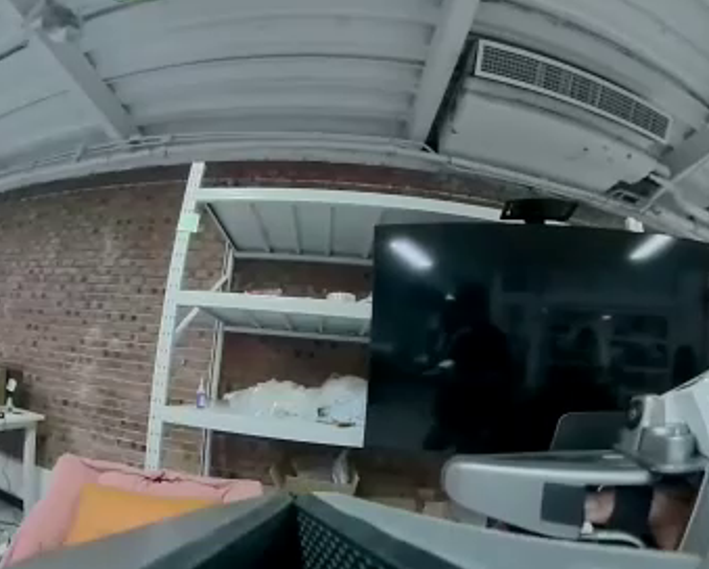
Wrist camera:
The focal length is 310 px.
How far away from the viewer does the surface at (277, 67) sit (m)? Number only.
1.75
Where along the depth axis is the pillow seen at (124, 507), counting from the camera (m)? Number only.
0.52
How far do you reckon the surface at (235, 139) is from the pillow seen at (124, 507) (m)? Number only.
2.02
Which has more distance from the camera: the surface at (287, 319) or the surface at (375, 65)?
surface at (375, 65)
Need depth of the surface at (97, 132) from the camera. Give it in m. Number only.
1.94
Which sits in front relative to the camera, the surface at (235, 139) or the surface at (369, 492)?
surface at (369, 492)
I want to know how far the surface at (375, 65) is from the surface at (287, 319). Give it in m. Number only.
1.57
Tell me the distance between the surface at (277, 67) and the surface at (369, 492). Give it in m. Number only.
2.46
